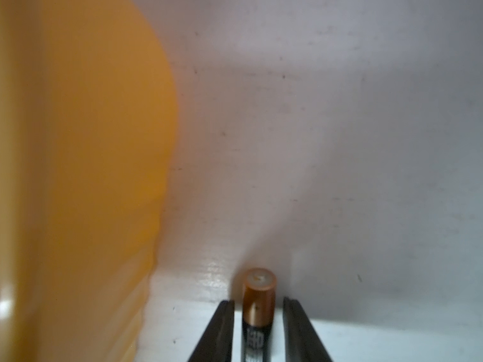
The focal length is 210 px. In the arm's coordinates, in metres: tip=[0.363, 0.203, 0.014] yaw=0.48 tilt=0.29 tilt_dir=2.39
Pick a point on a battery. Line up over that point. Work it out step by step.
Battery: at (257, 317)
Where the gripper would land: (256, 311)
Offset right in the image ≈ 0.001 m
Offset up in the image ≈ 0.006 m (as if seen from straight overhead; perspective puts the point's pixel below the landing spot)
Image right, in the arm's axes = (cos(yaw), sin(yaw)) = (cos(0.48), sin(0.48)) = (0.887, 0.462)
Image up, in the arm's axes = (-sin(yaw), cos(yaw)) = (-0.462, 0.887)
Move = offset right * image right + offset up * image up = 0.001 * (0.887, 0.462) + 0.006 * (-0.462, 0.887) = (-0.002, 0.006) m
New position = tip + move = (0.363, 0.203) + (-0.002, 0.006) = (0.361, 0.209) m
Distance to move = sqrt((-0.002)^2 + 0.006^2) = 0.006 m
Lined up to begin with (within 0.02 m)? 0.006 < 0.02, so yes
